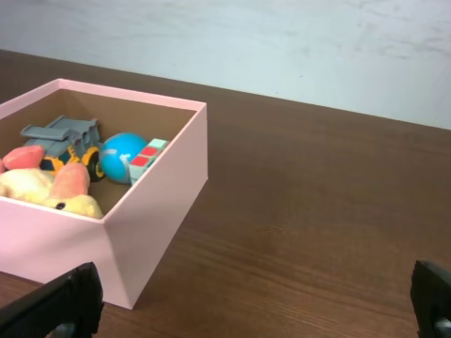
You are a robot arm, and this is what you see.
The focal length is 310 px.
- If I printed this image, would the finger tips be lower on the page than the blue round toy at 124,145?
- Yes.
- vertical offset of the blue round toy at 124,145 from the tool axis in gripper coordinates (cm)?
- Move the gripper 4.7 centimetres down.
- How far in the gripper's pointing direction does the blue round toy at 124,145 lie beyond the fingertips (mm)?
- The blue round toy at 124,145: 248 millimetres.
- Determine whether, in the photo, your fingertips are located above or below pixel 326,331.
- In the photo, the fingertips are above pixel 326,331.
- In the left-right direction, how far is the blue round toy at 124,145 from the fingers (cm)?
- 14.0 centimetres to the left, more or less.
